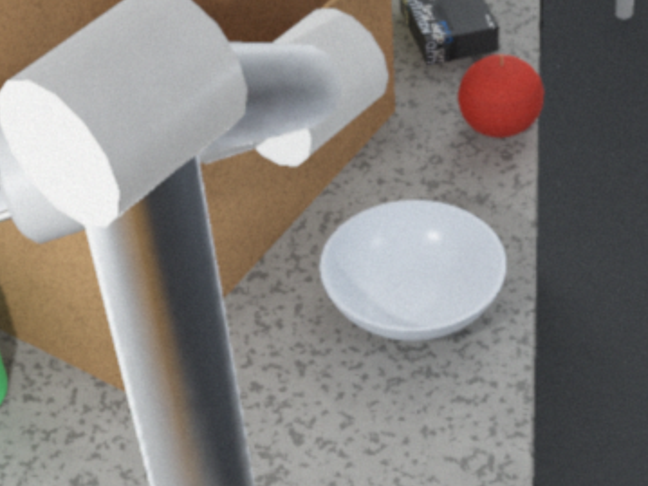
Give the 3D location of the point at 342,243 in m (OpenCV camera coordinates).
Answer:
(0.014, 0.000, 1.202)

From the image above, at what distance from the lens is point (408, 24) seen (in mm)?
1445

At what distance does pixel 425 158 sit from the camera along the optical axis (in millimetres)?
1316

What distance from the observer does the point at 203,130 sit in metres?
0.564

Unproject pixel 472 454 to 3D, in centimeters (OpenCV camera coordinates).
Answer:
(10.4, 14.9, 108.7)

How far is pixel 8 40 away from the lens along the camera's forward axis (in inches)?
50.11

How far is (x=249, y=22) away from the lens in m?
1.389

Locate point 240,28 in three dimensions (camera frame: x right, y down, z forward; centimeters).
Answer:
(-7.6, -19.7, 140.1)

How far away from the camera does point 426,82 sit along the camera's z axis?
139.0 centimetres

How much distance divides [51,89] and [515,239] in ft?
2.467

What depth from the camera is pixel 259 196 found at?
3.941 ft

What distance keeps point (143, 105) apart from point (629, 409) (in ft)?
5.298

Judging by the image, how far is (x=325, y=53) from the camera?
0.856 meters

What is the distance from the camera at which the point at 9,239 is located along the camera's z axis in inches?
43.25
